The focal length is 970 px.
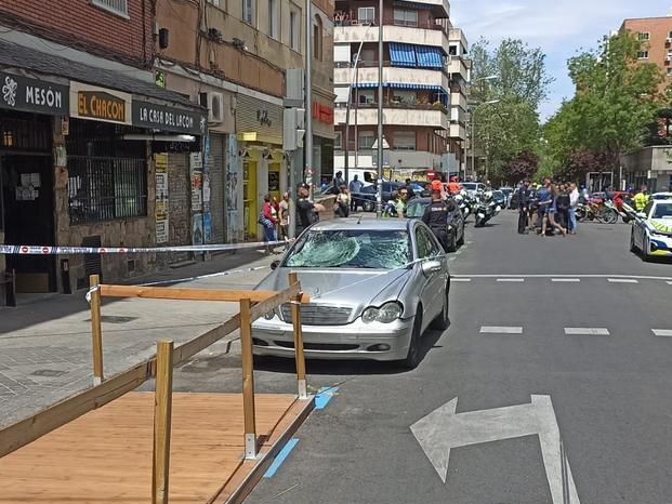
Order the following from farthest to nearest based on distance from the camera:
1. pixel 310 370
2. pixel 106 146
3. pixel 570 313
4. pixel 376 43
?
1. pixel 376 43
2. pixel 106 146
3. pixel 570 313
4. pixel 310 370

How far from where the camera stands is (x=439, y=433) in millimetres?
7193

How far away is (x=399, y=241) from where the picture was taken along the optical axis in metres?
11.1

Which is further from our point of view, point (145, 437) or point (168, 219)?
point (168, 219)

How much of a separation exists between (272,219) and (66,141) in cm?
950

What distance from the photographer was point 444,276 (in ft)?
39.7

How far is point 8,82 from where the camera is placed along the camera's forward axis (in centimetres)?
1132

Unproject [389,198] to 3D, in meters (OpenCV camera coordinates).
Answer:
(2.19, -2.23, 41.11)

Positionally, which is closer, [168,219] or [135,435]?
[135,435]

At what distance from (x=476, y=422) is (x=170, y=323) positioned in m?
6.01

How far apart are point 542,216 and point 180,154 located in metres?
15.5

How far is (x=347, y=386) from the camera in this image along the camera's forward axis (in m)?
8.97

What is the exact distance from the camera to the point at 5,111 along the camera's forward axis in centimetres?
1422

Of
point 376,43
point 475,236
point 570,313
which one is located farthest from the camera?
point 376,43

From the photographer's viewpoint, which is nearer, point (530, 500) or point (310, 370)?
point (530, 500)

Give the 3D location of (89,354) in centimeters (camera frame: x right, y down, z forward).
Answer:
(-262, 108, 1015)

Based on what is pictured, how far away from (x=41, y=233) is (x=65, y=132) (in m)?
1.70

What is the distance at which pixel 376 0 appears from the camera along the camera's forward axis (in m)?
76.0

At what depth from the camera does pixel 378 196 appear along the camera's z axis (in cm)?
3522

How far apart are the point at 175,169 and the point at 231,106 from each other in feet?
13.1

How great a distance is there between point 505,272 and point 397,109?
59531mm

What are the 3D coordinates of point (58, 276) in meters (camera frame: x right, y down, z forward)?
(-4.51, 0.39, 15.58)

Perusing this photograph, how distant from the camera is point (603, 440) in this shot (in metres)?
7.03
